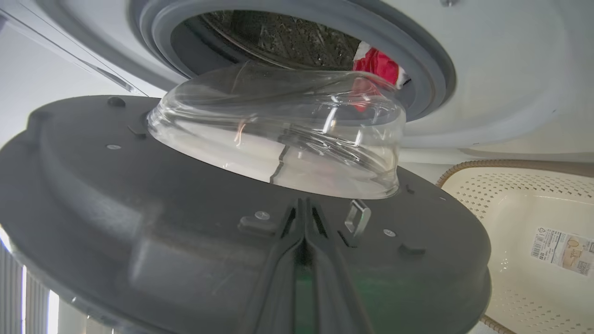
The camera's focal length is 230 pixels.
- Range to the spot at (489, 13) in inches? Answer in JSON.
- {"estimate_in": 3.9}
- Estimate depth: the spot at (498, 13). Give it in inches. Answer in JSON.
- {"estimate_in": 3.9}
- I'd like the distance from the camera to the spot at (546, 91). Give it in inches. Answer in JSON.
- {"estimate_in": 5.8}
